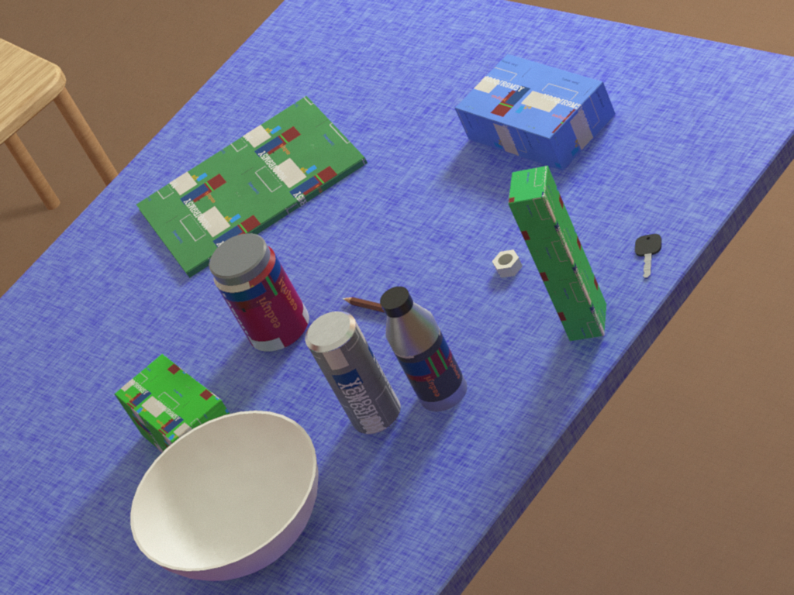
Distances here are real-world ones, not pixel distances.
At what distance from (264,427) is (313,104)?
561 mm

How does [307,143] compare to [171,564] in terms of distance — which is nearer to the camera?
[171,564]

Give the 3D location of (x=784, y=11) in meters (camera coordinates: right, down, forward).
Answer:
(0.668, -0.494, 3.661)

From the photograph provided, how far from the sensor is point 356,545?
2041mm

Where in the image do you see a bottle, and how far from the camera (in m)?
[422, 352], 2.069 m

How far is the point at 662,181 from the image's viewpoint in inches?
88.36

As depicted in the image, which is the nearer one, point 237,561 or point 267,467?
point 237,561

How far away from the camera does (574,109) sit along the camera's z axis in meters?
2.300

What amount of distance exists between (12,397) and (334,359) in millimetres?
497

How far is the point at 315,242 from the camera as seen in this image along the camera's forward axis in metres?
2.381

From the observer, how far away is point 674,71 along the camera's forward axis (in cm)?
236.3

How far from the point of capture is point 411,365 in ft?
6.829

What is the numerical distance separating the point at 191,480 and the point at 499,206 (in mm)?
462

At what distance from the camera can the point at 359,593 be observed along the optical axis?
78.64 inches

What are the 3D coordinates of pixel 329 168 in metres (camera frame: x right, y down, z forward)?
(-0.078, -0.149, 2.451)

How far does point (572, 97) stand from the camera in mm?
2316

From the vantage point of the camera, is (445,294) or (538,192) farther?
(445,294)

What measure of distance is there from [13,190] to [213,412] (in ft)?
6.826
